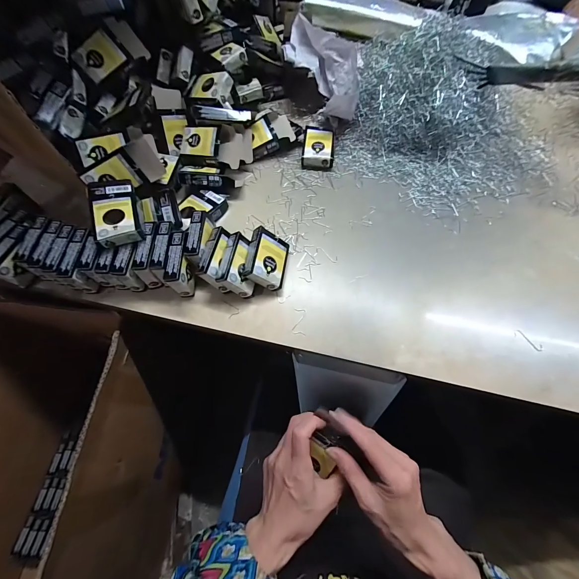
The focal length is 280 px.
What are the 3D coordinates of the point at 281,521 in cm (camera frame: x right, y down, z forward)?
(-0.8, 23.8, 29.0)

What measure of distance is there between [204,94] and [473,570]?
69.8 cm

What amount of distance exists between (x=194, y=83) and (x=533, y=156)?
60.8 cm

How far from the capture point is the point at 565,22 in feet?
1.867

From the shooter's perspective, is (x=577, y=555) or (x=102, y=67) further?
(x=577, y=555)

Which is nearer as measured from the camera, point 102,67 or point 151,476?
point 102,67

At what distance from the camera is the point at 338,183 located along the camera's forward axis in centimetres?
48.1

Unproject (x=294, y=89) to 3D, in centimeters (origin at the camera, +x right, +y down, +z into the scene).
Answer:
(1.0, -41.1, 58.0)

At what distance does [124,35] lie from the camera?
16.81 inches

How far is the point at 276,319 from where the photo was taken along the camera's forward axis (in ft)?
1.265

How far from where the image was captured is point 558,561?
60.2 cm

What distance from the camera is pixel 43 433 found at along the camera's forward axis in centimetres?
68.9

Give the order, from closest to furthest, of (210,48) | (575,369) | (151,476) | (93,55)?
(575,369) → (93,55) → (210,48) → (151,476)

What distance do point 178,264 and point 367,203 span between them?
309 mm

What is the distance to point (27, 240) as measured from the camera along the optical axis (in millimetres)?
368

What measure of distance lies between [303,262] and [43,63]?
1.486 feet

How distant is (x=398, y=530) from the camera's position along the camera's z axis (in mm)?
269

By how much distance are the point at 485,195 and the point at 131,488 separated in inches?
30.73

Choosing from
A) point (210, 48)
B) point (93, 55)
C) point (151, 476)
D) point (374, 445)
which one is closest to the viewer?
point (374, 445)

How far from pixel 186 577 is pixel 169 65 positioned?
0.694 metres

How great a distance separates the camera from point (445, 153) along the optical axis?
1.589 ft

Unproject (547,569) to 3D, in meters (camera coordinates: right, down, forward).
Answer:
(0.560, 0.608, 0.611)
